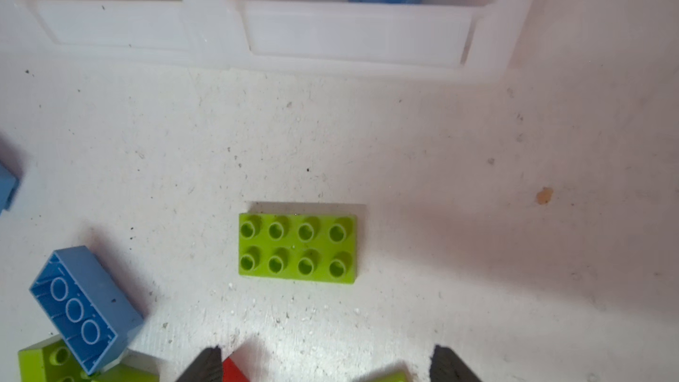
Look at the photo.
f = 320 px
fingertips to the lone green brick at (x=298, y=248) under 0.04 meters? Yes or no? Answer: no
